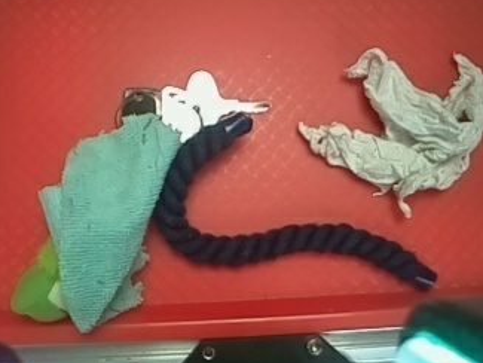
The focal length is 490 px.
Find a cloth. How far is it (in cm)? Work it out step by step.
Pixel: (428, 142)
Edges: (350, 69), (464, 171)
Apparent size = sqrt((464 - 350)**2 + (171 - 69)**2) = 153 px
True size ~ 9.1 cm
Depth = focal length * true size / apparent size = 490 * 9.1 / 153 = 29.1 cm
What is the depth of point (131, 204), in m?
0.253
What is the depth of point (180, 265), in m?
0.282
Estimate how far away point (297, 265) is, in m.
0.283
